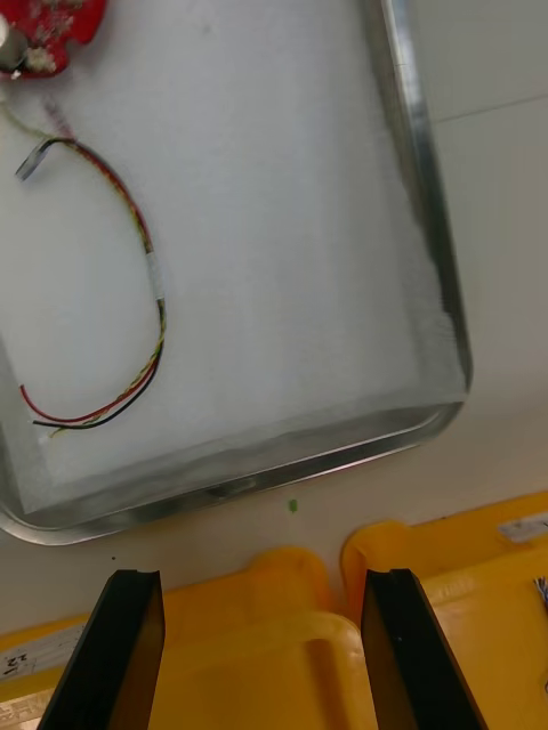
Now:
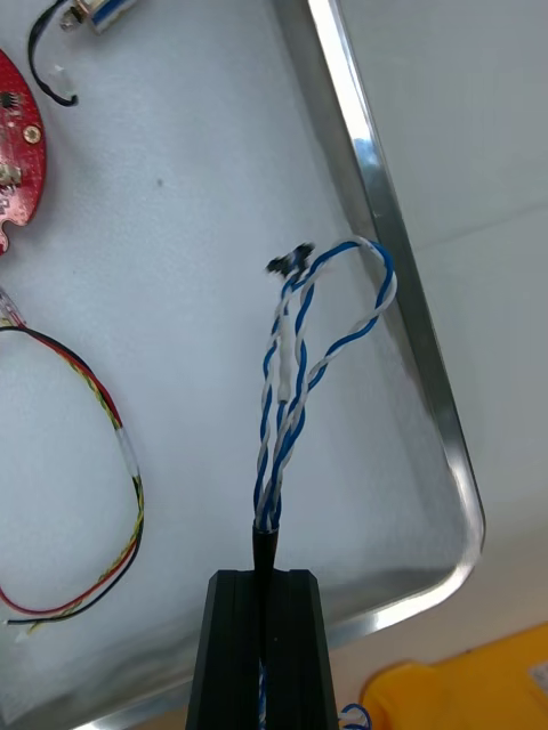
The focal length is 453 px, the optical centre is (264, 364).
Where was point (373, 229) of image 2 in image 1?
[397, 80]
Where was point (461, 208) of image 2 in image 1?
[476, 83]
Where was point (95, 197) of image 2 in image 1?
[149, 34]
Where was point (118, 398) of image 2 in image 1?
[151, 225]
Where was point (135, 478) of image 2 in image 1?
[160, 301]
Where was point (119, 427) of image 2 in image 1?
[150, 251]
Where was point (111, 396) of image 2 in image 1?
[147, 223]
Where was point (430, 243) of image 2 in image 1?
[445, 114]
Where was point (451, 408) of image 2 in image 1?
[451, 251]
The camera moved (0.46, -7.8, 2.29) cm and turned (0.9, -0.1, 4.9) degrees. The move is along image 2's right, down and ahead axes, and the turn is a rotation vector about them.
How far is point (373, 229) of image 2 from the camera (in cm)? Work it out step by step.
In image 1: (397, 80)
Lens distortion: small
With the camera's turn undone = (397, 80) rotated by (-0.9, 0.1, -4.9) degrees = (372, 79)
Disparity in y = 79 - 229 = -150 px
Pixels from centre = 79 - 364 = -285 px
Depth = (focal length * move down - pixels from centre * move ahead) / disparity = (453 * (-7.8) - (-285) * 2.29) / (-150) = (-3533.4 - (-652.65)) / (-150) = -2880.75 / (-150) = 19.2 cm
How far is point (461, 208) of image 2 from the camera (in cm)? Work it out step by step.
In image 1: (476, 83)
Lens distortion: small
With the camera's turn undone = (476, 83) rotated by (-0.9, 0.1, -4.9) degrees = (451, 76)
Disparity in y = 76 - 208 = -132 px
Pixels from centre = 76 - 364 = -288 px
Depth = (focal length * move down - pixels from centre * move ahead) / disparity = (453 * (-7.8) - (-288) * 2.29) / (-132) = (-3533.4 - (-659.52)) / (-132) = -2873.88 / (-132) = 21.8 cm
